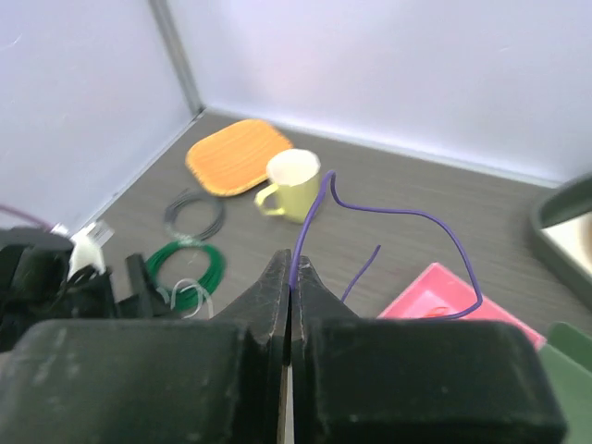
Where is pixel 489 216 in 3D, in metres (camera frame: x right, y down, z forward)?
(0.325, -0.008, 0.609)

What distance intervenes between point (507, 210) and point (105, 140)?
0.787 metres

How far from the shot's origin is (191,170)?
77.0 centimetres

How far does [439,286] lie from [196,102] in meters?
0.746

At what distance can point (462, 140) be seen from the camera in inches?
26.92

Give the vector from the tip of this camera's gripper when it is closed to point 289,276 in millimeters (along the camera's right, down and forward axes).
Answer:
(0, 0, -33)

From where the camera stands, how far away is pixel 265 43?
28.73 inches

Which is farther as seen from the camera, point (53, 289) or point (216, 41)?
point (216, 41)

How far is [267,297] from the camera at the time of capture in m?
0.096

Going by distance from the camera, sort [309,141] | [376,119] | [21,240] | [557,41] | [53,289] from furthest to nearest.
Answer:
[309,141], [376,119], [557,41], [53,289], [21,240]

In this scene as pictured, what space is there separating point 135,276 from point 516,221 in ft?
1.923

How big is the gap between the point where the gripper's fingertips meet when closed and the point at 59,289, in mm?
317

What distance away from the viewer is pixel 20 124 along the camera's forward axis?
23.84 inches

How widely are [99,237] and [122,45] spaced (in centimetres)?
47.1

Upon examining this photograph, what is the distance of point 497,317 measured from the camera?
17.54 inches

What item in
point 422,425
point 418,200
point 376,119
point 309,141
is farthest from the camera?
point 309,141

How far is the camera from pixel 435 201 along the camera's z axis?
2.116 feet

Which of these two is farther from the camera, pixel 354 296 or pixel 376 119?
pixel 376 119

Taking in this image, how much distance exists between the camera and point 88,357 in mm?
32

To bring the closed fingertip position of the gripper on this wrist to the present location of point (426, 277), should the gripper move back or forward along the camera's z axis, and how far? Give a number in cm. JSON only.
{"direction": "forward", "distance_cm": 34.4}

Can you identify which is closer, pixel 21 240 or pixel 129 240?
pixel 21 240

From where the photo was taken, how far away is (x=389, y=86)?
0.673 meters

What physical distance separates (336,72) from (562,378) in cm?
60.4

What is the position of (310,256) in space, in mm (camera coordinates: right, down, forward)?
(21, 58, 600)

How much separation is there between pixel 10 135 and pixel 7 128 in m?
0.012

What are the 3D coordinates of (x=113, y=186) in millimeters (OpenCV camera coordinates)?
(-409, -78, 801)

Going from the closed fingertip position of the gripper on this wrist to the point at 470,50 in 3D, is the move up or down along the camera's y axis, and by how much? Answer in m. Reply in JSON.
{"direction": "up", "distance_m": 0.288}
